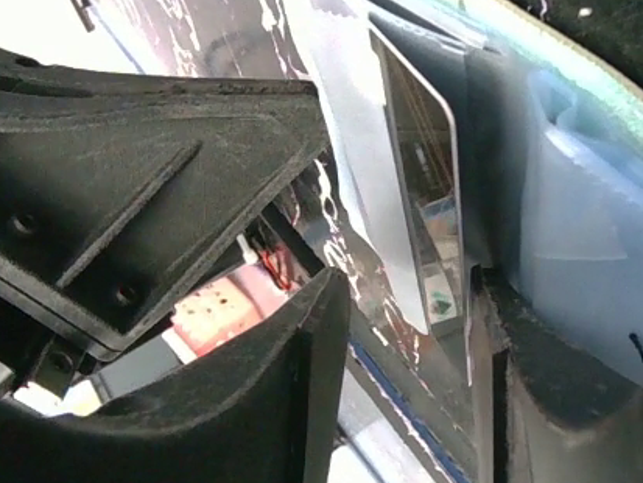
Relative to the camera, the point at (x=606, y=271) sits at a depth of 9.4 cm.
The point at (x=498, y=351) lies at roughly 10.0 cm from the camera.
Straight-line distance, the point at (x=498, y=351) to the point at (x=316, y=479): 4.2 cm.
